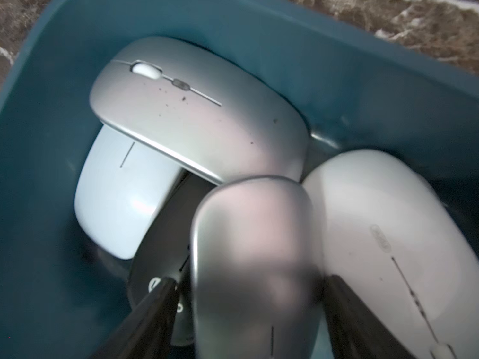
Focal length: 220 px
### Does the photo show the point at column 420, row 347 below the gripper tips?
yes

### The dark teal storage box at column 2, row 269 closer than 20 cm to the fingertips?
yes

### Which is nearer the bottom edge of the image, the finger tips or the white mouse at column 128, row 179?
the finger tips

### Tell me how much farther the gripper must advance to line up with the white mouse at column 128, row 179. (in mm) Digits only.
42

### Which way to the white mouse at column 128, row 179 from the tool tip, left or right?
left

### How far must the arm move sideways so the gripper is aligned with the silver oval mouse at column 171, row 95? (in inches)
1.4 left

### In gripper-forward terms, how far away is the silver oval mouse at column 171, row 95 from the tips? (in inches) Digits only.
1.5

